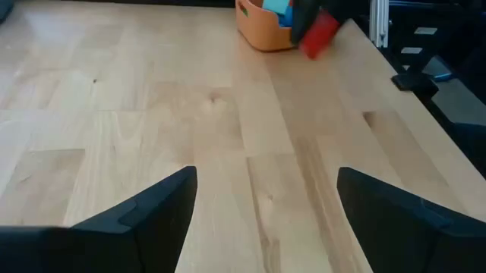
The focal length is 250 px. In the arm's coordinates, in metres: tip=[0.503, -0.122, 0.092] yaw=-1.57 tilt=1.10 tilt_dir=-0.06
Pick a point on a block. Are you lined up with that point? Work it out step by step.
Block: pixel (317, 34)
Going straight down, the gripper lands at: (245, 251)
Error right in the picture ≈ 0.053 m
Error up in the picture ≈ 0.151 m
Picture right, in the arm's axes = (cos(yaw), sin(yaw)) = (cos(-1.57), sin(-1.57)) = (0.001, -1.000)
Picture up, in the arm's axes = (-sin(yaw), cos(yaw)) = (1.000, 0.001)
Move = error right · picture right + error up · picture up = 0.053 · (0.001, -1.000) + 0.151 · (1.000, 0.001) = (0.151, -0.053) m
Goal = tip + move = (0.503, -0.122) + (0.151, -0.053) = (0.654, -0.175) m
Distance to move = √(0.151² + (-0.053)²) = 0.160 m
Lined up (within 0.02 m)? 0.160 ≥ 0.02, so no
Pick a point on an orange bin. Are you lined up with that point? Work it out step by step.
Orange bin: pixel (261, 30)
Going straight down, the gripper lands at: (245, 251)
Error right in the picture ≈ 0.016 m
Error up in the picture ≈ 0.254 m
Picture right, in the arm's axes = (cos(yaw), sin(yaw)) = (cos(-1.57), sin(-1.57)) = (0.001, -1.000)
Picture up, in the arm's axes = (-sin(yaw), cos(yaw)) = (1.000, 0.001)
Move = error right · picture right + error up · picture up = 0.016 · (0.001, -1.000) + 0.254 · (1.000, 0.001) = (0.254, -0.016) m
Goal = tip + move = (0.503, -0.122) + (0.254, -0.016) = (0.757, -0.138) m
Distance to move = √(0.254² + (-0.016)²) = 0.255 m
Lined up (within 0.02 m)? 0.255 ≥ 0.02, so no
